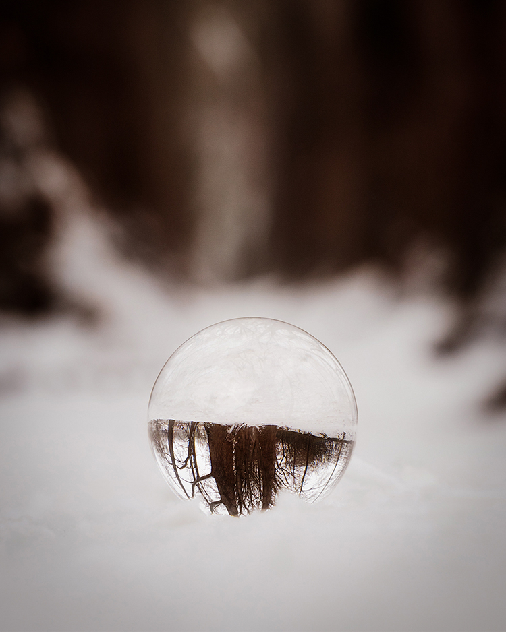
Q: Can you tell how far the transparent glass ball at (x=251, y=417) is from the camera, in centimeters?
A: 25.0 centimeters
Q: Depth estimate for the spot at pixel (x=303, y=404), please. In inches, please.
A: 10.0 inches
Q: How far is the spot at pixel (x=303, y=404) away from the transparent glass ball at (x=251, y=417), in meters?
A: 0.020 meters
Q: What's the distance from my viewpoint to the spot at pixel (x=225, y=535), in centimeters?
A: 35.0 centimeters
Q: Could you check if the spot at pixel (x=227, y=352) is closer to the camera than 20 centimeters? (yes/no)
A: no
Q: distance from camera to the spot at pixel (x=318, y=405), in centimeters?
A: 25.7 centimeters
